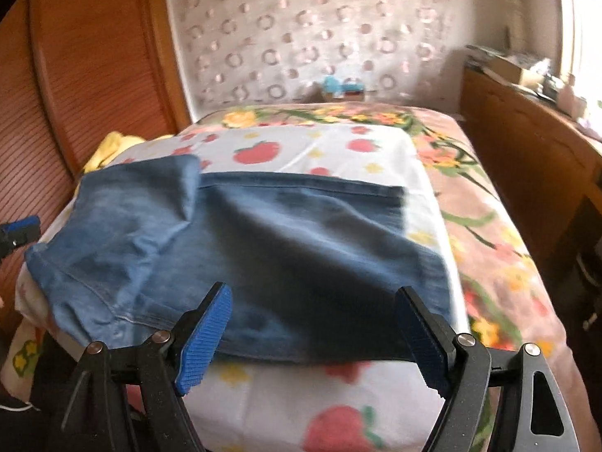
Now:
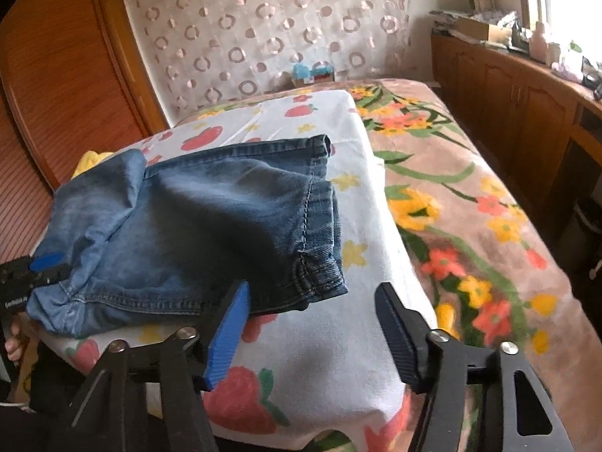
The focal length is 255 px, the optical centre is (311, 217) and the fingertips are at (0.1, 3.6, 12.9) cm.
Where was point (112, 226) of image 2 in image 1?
[166, 238]
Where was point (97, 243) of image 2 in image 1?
[149, 257]
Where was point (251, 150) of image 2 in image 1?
[326, 185]
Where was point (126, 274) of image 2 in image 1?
[191, 301]
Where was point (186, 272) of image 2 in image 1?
[271, 314]
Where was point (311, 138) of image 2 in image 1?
[389, 187]
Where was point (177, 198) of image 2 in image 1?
[248, 224]
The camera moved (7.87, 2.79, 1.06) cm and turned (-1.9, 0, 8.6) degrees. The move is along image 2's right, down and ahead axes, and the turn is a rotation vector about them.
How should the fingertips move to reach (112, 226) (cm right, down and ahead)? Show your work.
Match in image 1: (166, 238)
Lens distortion: too large to triangulate
Estimated depth ≈ 22.7 cm
Right of the camera ≈ -22.8 cm
Down from the camera ≈ 1.0 cm
Offset = (right, down, depth) - fingertips = (-22.8, 1.0, 22.7) - (0.1, 3.6, 12.9) = (-22.9, -2.6, 9.8) cm
Between the fingers? no
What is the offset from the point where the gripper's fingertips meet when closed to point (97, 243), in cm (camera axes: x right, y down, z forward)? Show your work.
Match in image 1: (149, 257)
Lens distortion: too large to triangulate
Estimated depth ≈ 21.3 cm
Right of the camera ≈ -24.5 cm
Down from the camera ≈ 3.0 cm
Offset = (right, down, depth) - fingertips = (-24.5, 3.0, 21.3) - (0.1, 3.6, 12.9) = (-24.6, -0.6, 8.4) cm
Between the fingers? no
